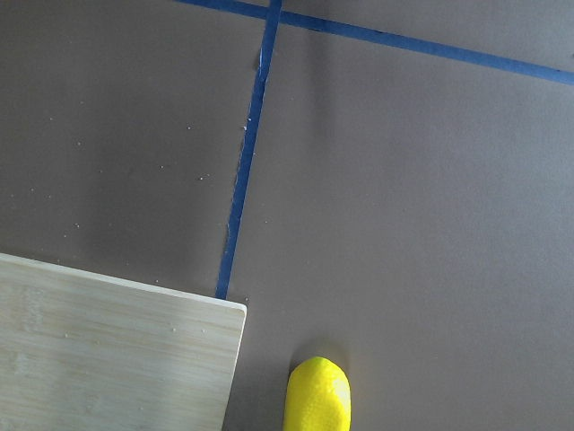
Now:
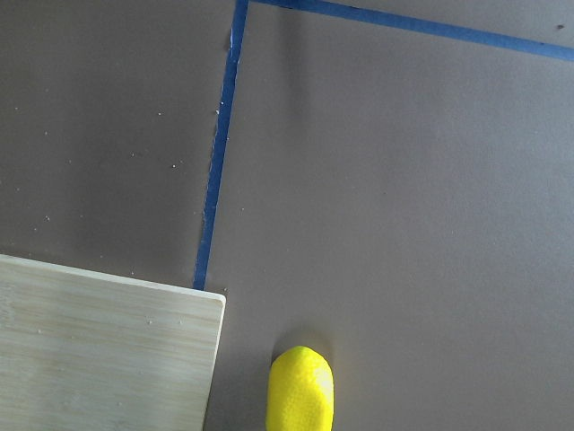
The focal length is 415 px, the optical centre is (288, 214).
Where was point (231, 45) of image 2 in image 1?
[260, 64]
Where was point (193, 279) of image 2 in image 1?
[216, 289]
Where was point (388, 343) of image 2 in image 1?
[403, 356]
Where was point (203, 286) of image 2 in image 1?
[225, 296]
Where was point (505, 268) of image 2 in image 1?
[518, 286]
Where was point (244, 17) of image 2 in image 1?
[273, 38]
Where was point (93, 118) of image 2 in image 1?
[125, 130]
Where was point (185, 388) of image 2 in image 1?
[205, 394]
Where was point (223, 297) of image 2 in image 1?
[245, 307]
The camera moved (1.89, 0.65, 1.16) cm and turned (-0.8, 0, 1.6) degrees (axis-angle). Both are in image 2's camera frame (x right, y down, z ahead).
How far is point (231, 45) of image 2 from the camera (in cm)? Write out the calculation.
Match in image 1: (260, 64)
Lens distortion: small
With the camera's turn undone = (260, 64) rotated by (0.8, 0, -1.6) degrees = (256, 58)
Parallax in x = 256 - 231 = 25 px
Pixels from centre = 256 - 288 = -32 px
Depth = (focal length · move right - pixels from centre · move ahead) / parallax = (415 · 1.89 - (-32) · 1.16) / 25 = (784.35 - (-37.12)) / 25 = 821.47 / 25 = 32.9 cm
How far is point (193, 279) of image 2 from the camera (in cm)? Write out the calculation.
Match in image 1: (216, 289)
Lens distortion: small
With the camera's turn undone = (216, 289) rotated by (0.8, 0, -1.6) degrees = (218, 285)
Parallax in x = 218 - 193 = 25 px
Pixels from centre = 218 - 288 = -70 px
Depth = (focal length · move right - pixels from centre · move ahead) / parallax = (415 · 1.89 - (-70) · 1.16) / 25 = (784.35 - (-81.2)) / 25 = 865.55 / 25 = 34.6 cm
